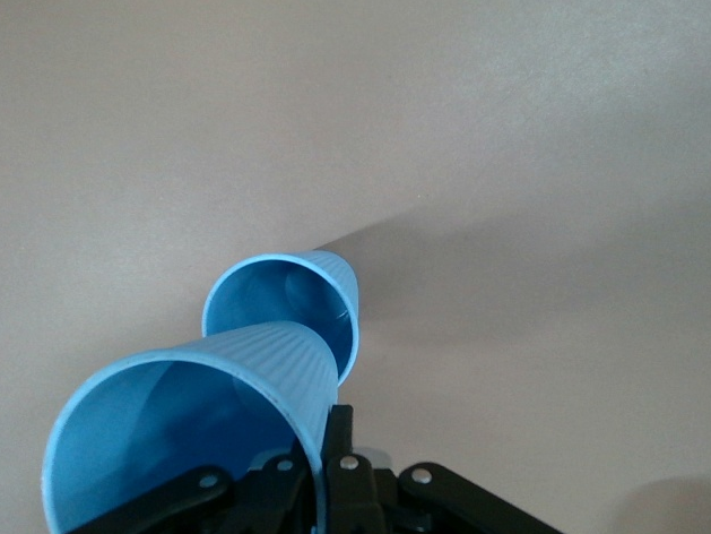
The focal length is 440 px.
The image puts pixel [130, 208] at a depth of 0.339 meters.
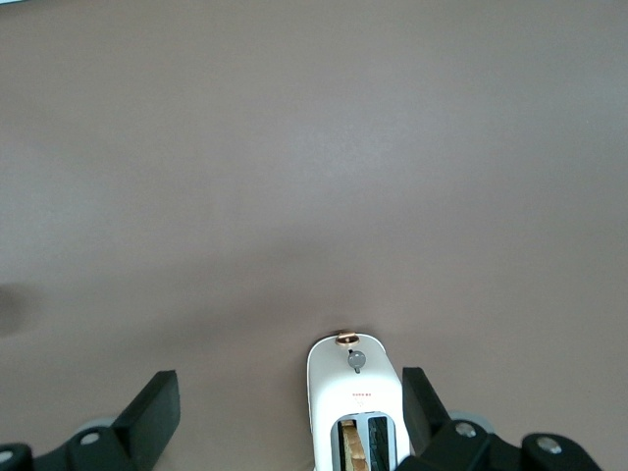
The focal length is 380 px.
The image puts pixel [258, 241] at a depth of 0.637 meters.
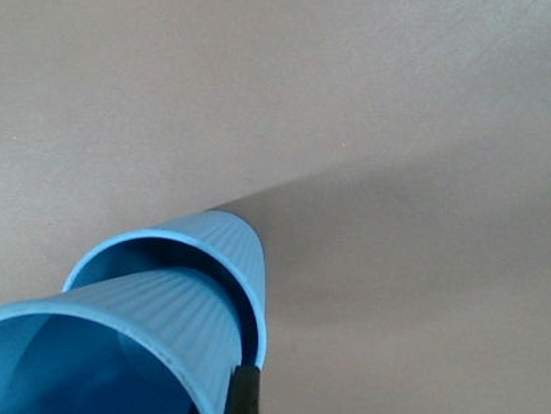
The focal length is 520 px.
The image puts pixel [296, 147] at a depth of 0.285 meters.
